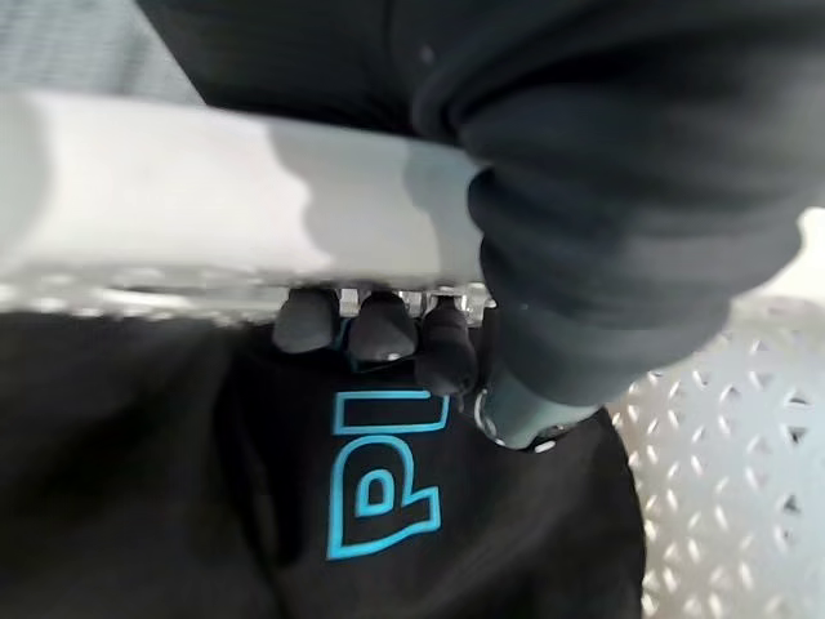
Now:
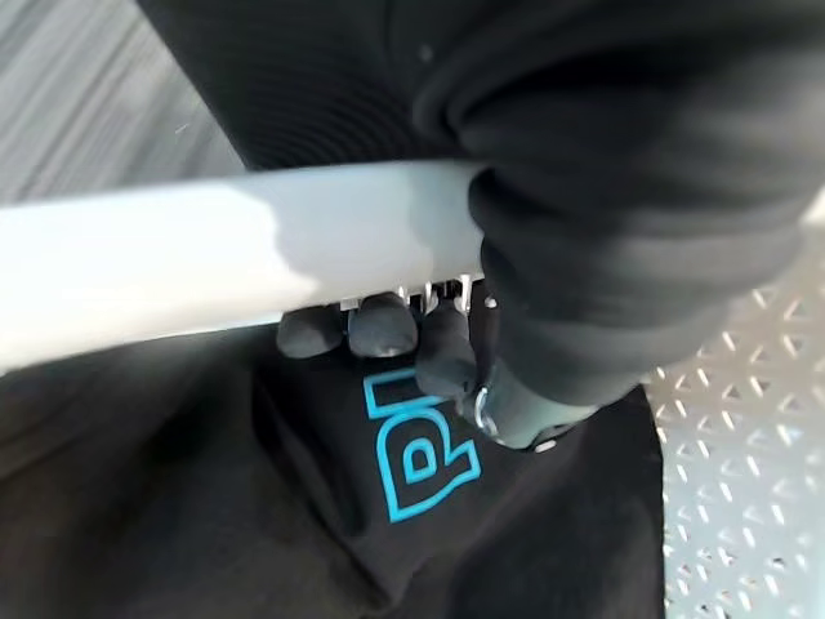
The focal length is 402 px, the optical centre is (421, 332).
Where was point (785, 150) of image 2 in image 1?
on the gripper
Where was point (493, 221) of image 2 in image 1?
on the gripper
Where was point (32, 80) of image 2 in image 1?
out of view
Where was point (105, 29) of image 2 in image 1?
out of view
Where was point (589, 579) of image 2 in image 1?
out of view
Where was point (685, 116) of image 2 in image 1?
on the gripper
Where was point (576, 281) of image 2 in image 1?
on the gripper
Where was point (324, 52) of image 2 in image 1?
on the gripper
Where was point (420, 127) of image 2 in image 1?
on the gripper
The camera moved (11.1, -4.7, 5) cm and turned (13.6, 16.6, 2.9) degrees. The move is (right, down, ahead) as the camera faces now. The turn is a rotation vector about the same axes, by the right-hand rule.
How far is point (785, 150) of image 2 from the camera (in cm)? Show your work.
In image 1: it moves with the camera, so can't triangulate
Depth: about 3.7 cm
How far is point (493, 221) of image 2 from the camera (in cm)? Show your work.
In image 1: it moves with the camera, so can't triangulate
Depth: about 6.0 cm
